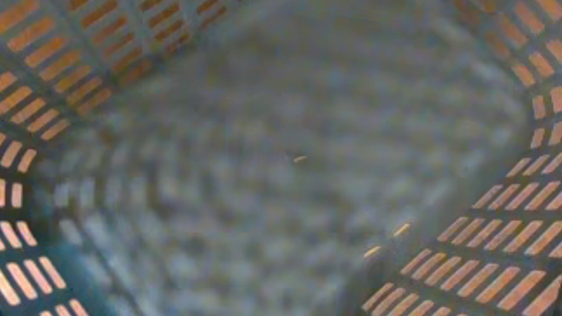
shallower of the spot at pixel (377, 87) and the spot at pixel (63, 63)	the spot at pixel (63, 63)
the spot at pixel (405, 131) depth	45cm
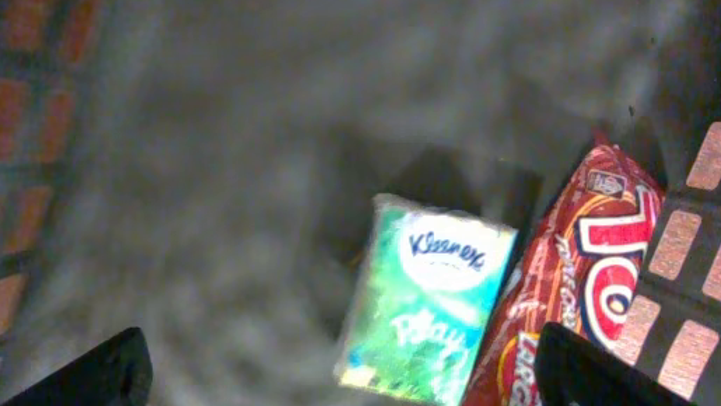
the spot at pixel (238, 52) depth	18cm
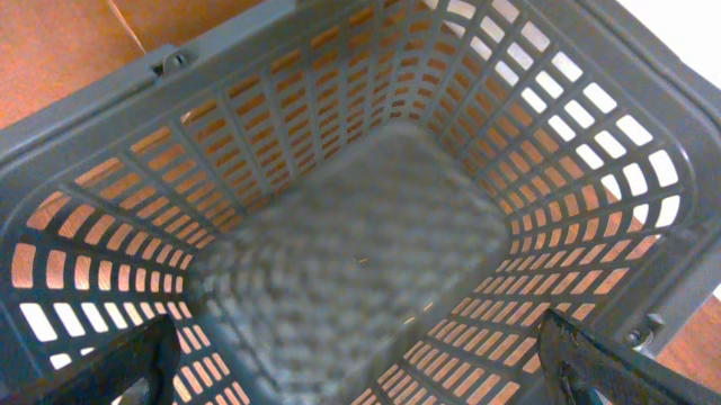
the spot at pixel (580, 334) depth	8cm
